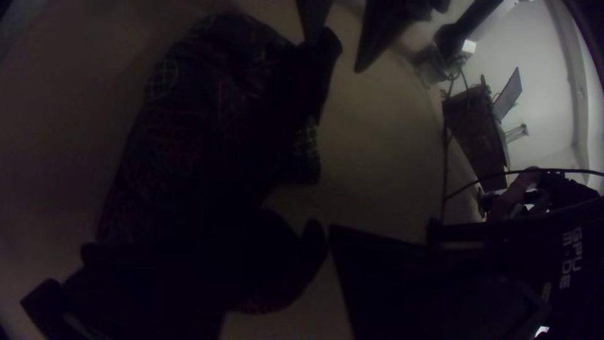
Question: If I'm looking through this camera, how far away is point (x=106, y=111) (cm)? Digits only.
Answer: 13.3

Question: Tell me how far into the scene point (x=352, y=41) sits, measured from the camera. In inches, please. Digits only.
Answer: 11.0

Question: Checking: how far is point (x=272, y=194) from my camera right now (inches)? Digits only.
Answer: 7.2

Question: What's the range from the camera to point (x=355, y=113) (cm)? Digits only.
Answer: 24.4

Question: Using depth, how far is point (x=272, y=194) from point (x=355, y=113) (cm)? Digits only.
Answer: 14.3

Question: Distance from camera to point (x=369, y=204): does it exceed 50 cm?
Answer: No

